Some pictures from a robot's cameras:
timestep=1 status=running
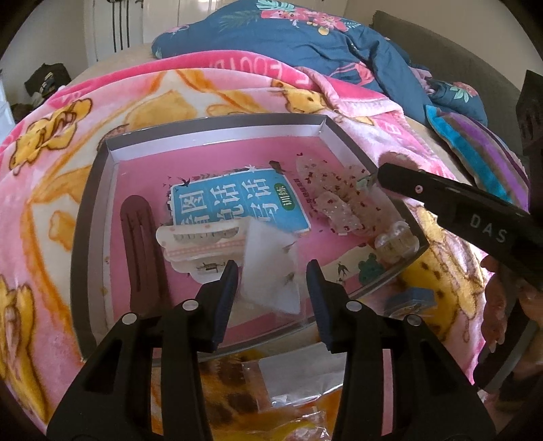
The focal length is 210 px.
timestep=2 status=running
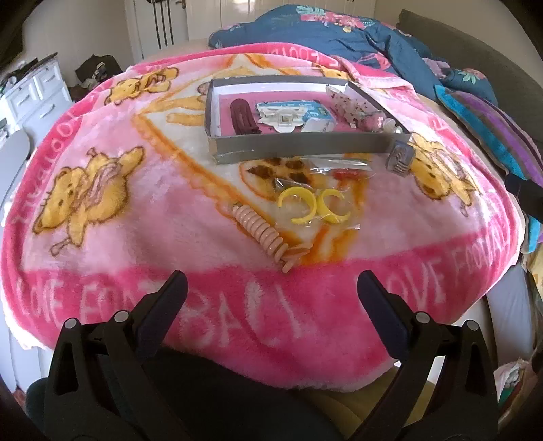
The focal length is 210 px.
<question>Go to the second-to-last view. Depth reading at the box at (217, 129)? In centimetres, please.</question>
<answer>23.5 cm</answer>
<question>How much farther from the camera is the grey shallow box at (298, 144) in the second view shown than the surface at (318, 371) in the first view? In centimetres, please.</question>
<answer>13.2 cm</answer>
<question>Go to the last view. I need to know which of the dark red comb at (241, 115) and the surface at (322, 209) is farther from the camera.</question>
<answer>the dark red comb at (241, 115)</answer>
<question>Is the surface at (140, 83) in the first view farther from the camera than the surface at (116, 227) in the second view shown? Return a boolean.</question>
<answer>true</answer>
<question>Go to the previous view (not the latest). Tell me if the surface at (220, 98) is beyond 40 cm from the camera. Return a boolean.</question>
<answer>false</answer>
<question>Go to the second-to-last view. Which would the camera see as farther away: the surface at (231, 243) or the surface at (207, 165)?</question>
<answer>the surface at (207, 165)</answer>
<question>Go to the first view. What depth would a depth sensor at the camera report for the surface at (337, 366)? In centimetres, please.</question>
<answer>11.2 cm</answer>
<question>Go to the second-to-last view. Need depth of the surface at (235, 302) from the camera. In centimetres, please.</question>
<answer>14.3 cm</answer>
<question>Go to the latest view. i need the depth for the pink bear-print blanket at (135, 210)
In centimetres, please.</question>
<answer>18.6 cm</answer>
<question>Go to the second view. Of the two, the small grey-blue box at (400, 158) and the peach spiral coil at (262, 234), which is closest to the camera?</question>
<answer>the peach spiral coil</answer>
